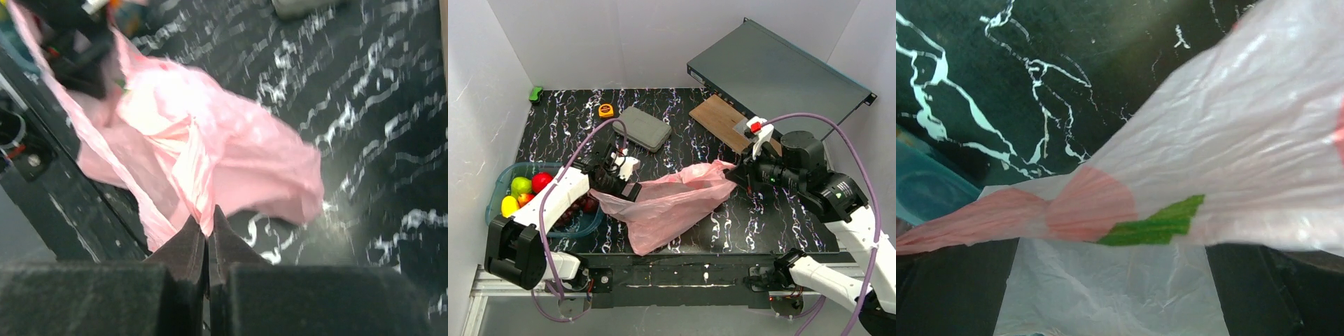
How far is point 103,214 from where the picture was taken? about 472 mm
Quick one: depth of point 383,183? about 409 mm
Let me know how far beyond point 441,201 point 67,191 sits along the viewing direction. about 98 mm
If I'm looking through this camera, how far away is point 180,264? about 77 mm
